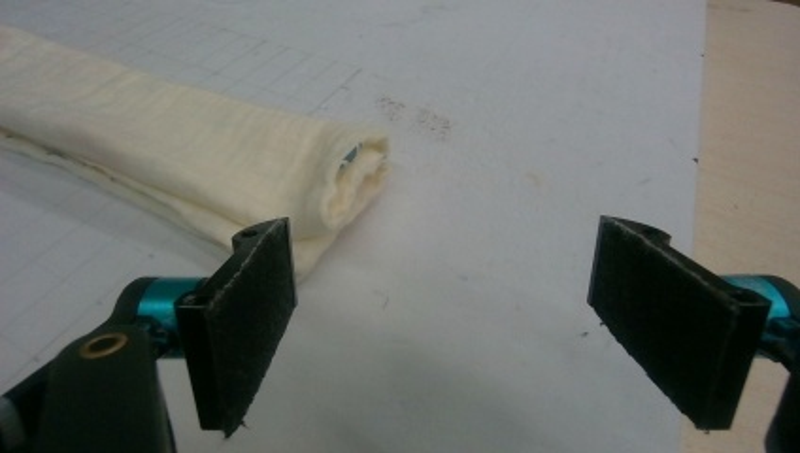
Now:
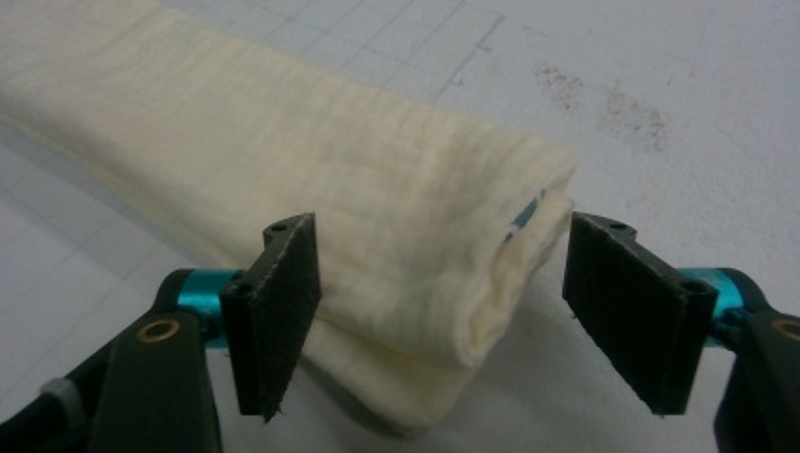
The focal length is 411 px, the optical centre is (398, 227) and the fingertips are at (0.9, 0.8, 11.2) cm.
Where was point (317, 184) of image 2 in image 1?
[236, 161]
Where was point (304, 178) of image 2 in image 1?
[228, 159]
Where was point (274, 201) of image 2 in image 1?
[209, 173]
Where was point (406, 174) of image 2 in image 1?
[292, 152]
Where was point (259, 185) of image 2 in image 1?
[200, 166]
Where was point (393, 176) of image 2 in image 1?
[284, 154]
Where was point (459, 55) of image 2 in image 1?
[327, 92]
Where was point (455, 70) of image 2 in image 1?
[323, 101]
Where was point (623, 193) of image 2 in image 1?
[416, 163]
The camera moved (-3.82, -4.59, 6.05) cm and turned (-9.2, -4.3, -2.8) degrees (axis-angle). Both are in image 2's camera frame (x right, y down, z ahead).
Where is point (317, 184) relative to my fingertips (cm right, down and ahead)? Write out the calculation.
Same point in image 1: (236, 161)
Lens distortion: small
With the camera's turn undone = (236, 161) rotated by (9.2, 4.3, 2.8) degrees = (270, 86)
Shift in y = 86 - 184 = -98 px
Pixels from centre = 86 - 227 = -141 px
Depth = (focal length × move down - pixels from centre × move ahead) / shift = (411 × (-4.59) - (-141) × 6.05) / (-98) = (-1886.49 - (-853.05)) / (-98) = -1033.44 / (-98) = 10.5 cm
Right of the camera = (x - centre x) × depth / focal length = (317 - 398) × 10.5 / 411 = -2.1 cm
Down from the camera = (y - centre y) × depth / focal length = (184 - 227) × 10.5 / 411 = -1.1 cm
Offset = (right, down, depth) - fingertips = (-2.1, -1.1, 10.5) - (0.9, 0.8, 11.2) = (-3.0, -1.9, -0.7) cm
Between the fingers? no
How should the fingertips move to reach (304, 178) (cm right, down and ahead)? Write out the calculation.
Same point in image 1: (228, 159)
Lens distortion: small
With the camera's turn undone = (228, 159) rotated by (9.2, 4.3, 2.8) degrees = (262, 84)
Shift in y = 84 - 178 = -94 px
Pixels from centre = 84 - 227 = -143 px
Depth = (focal length × move down - pixels from centre × move ahead) / shift = (411 × (-4.59) - (-143) × 6.05) / (-94) = (-1886.49 - (-865.15)) / (-94) = -1021.34 / (-94) = 10.9 cm
Right of the camera = (x - centre x) × depth / focal length = (304 - 398) × 10.9 / 411 = -2.5 cm
Down from the camera = (y - centre y) × depth / focal length = (178 - 227) × 10.9 / 411 = -1.3 cm
Offset = (right, down, depth) - fingertips = (-2.5, -1.3, 10.9) - (0.9, 0.8, 11.2) = (-3.4, -2.1, -0.3) cm
Between the fingers? no
